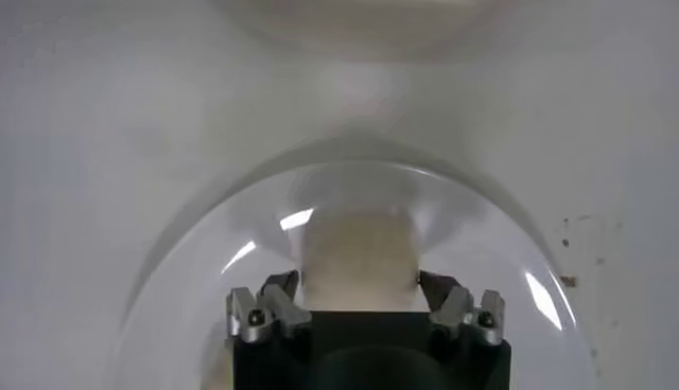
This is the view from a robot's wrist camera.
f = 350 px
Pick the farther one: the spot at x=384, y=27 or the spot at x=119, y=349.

The spot at x=384, y=27 is deeper.

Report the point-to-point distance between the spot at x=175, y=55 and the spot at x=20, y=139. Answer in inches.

It comes to 4.7 inches.

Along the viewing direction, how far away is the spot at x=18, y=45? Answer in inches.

It's roughly 9.6 inches from the lens.

